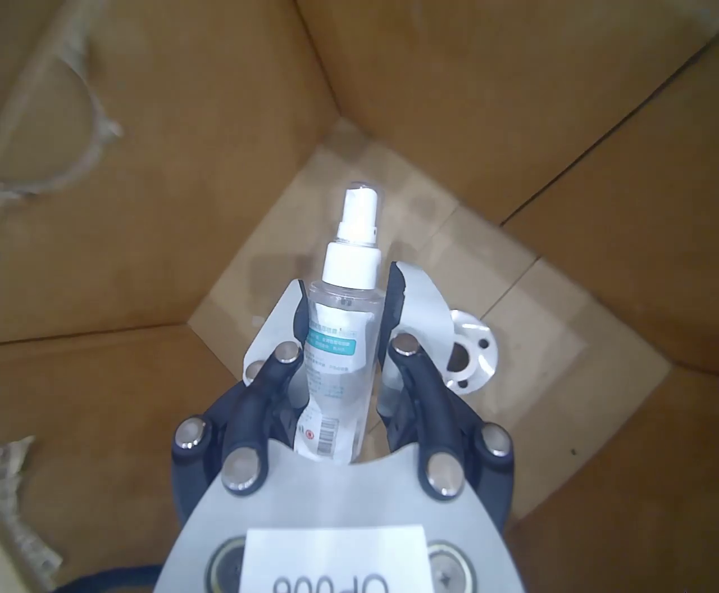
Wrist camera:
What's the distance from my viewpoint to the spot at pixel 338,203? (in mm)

Estimated at 210 mm.

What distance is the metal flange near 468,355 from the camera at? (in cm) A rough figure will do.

18 cm.

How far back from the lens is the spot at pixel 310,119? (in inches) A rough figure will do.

Its depth is about 8 in.

